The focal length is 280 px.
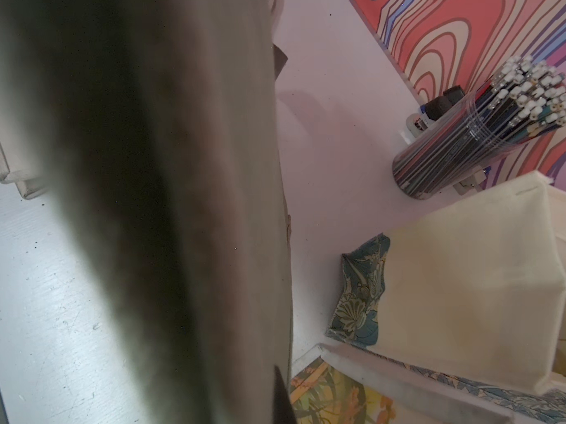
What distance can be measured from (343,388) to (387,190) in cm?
29.4

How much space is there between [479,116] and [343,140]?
0.182 m

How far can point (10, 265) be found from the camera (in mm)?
296

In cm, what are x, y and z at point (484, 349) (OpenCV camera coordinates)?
(12.4, 8.0, 18.0)

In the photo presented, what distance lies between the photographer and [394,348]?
0.253 meters

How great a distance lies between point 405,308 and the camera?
0.833ft

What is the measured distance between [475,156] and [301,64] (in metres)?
0.301

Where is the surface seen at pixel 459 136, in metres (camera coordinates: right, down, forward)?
(0.214, -0.085, 0.361)

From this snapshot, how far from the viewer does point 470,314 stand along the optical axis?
0.649 feet

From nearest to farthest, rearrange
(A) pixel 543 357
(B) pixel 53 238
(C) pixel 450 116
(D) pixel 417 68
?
(A) pixel 543 357
(B) pixel 53 238
(C) pixel 450 116
(D) pixel 417 68

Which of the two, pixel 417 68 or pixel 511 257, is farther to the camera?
pixel 417 68

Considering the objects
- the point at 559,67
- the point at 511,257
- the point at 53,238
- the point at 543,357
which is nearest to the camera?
the point at 543,357

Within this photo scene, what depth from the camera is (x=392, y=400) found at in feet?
0.652

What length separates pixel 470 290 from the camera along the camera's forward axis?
203 mm

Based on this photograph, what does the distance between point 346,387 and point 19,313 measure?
35.7 cm

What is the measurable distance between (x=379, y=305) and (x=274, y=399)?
0.237 m

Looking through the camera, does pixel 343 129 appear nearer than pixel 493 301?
No

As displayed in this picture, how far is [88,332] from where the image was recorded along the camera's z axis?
0.294 m

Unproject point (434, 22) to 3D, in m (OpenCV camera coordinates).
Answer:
(0.254, -0.298, 0.505)

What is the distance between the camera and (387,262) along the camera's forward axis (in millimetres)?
298

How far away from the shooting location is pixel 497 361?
169mm

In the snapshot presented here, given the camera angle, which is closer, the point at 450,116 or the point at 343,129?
the point at 450,116

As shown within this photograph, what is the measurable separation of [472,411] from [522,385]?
2.8 centimetres
